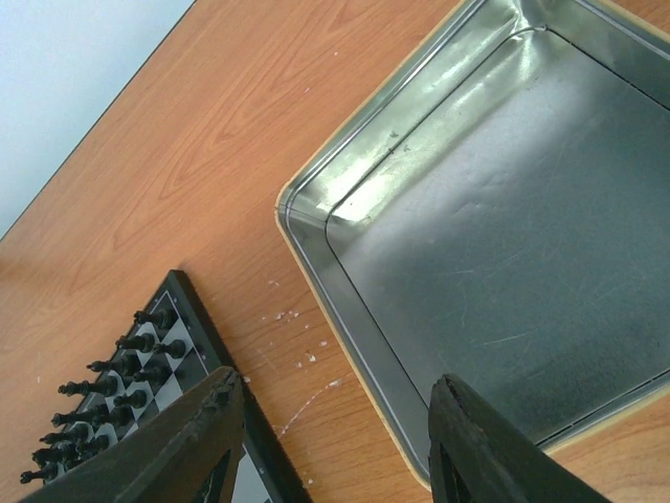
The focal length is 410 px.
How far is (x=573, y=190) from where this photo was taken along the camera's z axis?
8.07 inches

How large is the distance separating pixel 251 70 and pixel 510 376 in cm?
32.9

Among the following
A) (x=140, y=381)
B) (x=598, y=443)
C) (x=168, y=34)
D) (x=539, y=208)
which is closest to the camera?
(x=598, y=443)

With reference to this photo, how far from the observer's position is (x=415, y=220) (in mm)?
252

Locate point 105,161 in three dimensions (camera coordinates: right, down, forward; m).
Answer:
(-0.289, -0.111, 0.513)

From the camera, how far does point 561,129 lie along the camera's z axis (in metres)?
0.213

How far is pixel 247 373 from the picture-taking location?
1.015 ft

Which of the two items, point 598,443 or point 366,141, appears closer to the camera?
point 598,443

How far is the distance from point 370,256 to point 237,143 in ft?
0.592

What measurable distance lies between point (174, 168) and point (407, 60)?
11.33 inches

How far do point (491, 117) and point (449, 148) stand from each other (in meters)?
0.028

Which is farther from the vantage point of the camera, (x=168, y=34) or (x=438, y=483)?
(x=168, y=34)

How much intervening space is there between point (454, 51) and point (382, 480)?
9.66 inches

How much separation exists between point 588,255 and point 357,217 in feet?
0.446

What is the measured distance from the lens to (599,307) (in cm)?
18.9

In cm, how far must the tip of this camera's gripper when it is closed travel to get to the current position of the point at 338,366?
17.6

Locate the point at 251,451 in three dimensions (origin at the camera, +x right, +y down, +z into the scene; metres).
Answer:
(-0.055, 0.135, 0.273)

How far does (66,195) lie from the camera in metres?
0.561

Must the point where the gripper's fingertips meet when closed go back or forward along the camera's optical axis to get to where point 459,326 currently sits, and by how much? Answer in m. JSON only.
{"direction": "forward", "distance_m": 0.130}

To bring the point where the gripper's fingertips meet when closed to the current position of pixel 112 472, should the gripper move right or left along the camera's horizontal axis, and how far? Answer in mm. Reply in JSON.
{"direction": "left", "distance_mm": 30}

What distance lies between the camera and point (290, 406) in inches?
11.10

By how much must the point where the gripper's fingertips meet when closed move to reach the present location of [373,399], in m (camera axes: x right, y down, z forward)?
(0.016, 0.036, 0.090)

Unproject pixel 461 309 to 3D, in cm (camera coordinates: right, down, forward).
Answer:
(7.0, 3.3, 22.7)

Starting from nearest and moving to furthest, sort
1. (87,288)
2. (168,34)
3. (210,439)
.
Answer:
(210,439) < (87,288) < (168,34)

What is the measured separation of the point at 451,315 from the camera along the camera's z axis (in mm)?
229

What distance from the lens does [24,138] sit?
0.576 meters

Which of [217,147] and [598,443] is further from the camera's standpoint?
[217,147]
